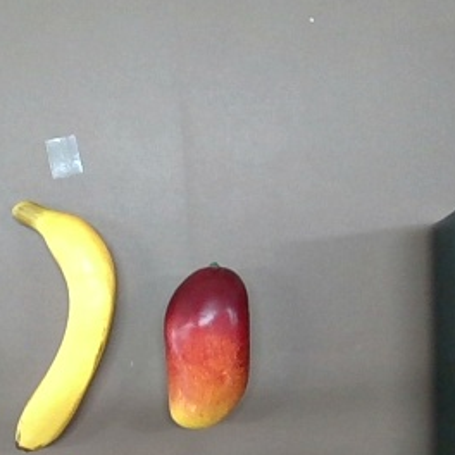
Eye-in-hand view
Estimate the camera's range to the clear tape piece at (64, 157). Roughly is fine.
20 inches.
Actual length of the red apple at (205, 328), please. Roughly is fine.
5 inches.
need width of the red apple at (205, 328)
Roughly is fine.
2 inches.
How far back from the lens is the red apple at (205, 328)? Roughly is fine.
19 inches.
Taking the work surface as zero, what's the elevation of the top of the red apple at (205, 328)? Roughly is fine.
2 inches.
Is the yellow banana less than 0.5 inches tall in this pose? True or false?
False.
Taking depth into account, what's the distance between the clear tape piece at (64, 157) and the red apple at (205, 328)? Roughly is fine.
7 inches.
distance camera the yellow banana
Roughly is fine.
19 inches.
